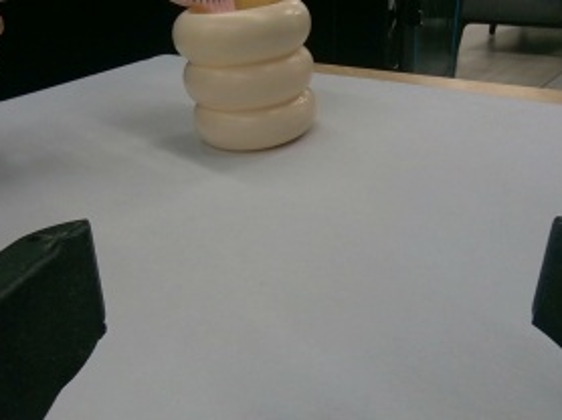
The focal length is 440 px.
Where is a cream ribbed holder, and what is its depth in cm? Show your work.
Pixel: (249, 65)
Edge pixels: (185, 84), (311, 70)
Span in pixels = sqrt((311 - 185)^2 + (84 - 70)^2) = 127 px
Physical span: about 9.6 cm
Distance from the camera = focal length * physical span / span in pixels = 440 * 9.6 / 127 = 33.3 cm
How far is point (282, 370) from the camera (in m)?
0.171
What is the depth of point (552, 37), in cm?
330.2
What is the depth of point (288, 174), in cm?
30.7
